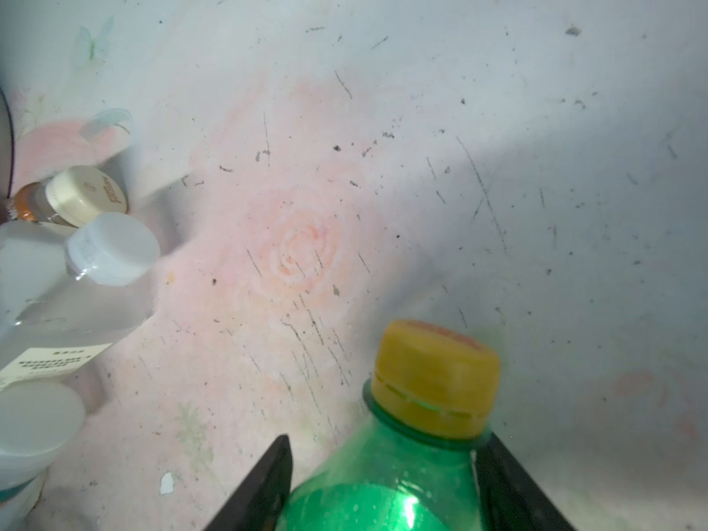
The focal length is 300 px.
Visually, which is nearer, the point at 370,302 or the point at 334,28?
the point at 370,302

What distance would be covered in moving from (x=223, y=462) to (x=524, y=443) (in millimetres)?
144

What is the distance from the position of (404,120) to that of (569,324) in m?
0.107

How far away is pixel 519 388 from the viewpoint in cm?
10.8

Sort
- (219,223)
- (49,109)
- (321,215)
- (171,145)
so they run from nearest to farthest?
(321,215) → (219,223) → (171,145) → (49,109)

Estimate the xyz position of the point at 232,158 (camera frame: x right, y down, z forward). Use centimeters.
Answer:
(-6.8, -5.6, 17.9)

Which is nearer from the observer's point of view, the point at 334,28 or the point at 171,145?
the point at 334,28

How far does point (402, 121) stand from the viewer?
5.53 inches

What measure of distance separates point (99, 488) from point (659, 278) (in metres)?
0.300

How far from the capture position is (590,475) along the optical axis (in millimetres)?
95

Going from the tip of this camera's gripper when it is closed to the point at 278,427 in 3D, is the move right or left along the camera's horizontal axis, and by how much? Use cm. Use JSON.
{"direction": "left", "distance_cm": 4.4}

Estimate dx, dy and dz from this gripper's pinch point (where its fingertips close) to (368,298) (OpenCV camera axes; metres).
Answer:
(0.000, -0.040, 0.044)

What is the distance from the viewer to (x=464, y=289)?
0.120m

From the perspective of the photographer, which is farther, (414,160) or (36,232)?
(36,232)

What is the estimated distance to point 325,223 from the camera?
0.150 meters

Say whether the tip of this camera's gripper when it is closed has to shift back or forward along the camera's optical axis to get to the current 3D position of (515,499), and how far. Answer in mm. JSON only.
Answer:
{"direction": "back", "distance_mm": 30}

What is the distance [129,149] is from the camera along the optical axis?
216 millimetres

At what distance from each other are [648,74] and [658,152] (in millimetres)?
29

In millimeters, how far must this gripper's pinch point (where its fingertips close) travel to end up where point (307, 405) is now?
58

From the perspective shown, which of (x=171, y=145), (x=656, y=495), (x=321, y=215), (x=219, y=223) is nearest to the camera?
(x=656, y=495)

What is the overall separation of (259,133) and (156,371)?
0.140 m

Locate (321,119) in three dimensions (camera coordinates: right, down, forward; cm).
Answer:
(-1.6, -7.0, 15.8)

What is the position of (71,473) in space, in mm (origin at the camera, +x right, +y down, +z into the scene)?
(-175, 122, 199)

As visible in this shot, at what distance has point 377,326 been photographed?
5.23 inches

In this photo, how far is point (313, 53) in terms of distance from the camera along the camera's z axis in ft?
0.543

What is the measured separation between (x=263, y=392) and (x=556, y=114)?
174 mm

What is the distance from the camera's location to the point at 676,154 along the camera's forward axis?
0.097 meters
